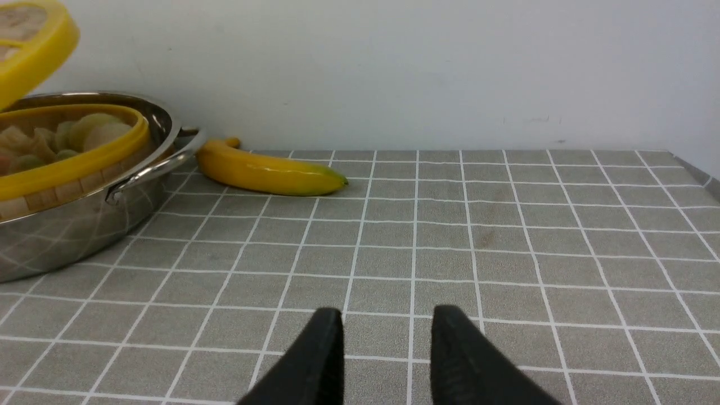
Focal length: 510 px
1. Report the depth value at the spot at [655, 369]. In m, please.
~0.310 meters.
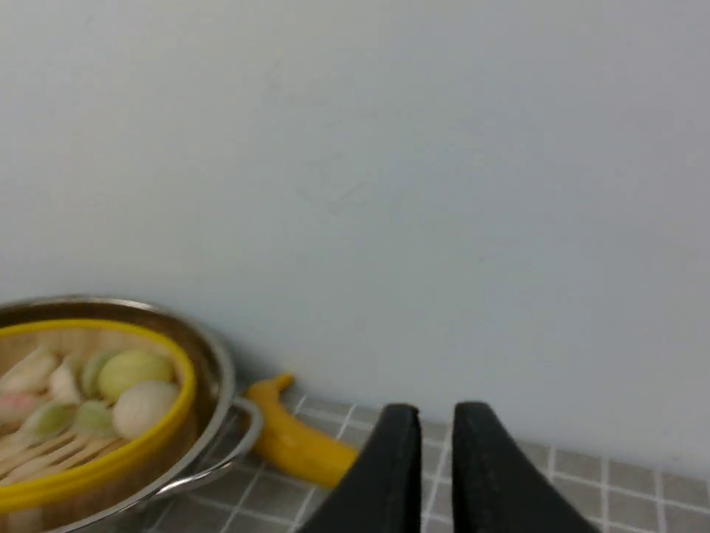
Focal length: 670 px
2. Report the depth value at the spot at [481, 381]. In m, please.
~0.613 meters.
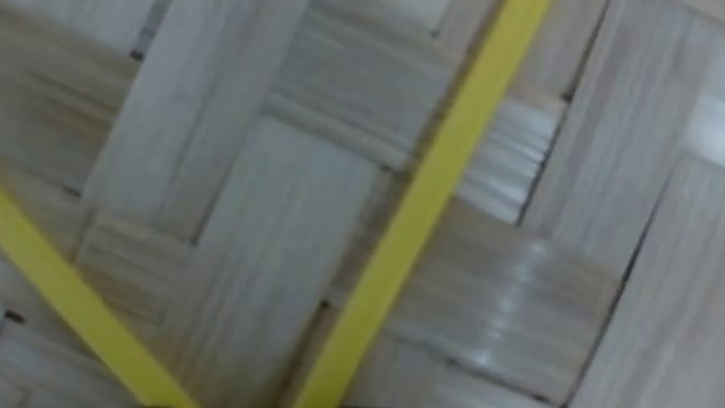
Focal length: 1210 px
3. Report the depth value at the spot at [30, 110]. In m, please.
~0.113 meters.
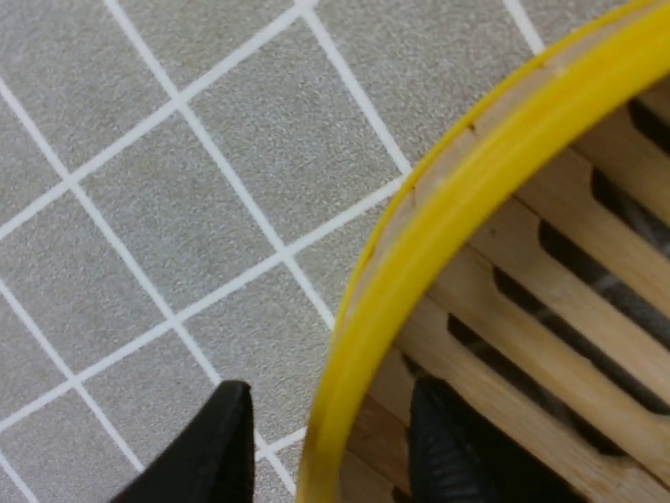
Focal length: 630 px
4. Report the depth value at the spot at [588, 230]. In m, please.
~0.138 meters.
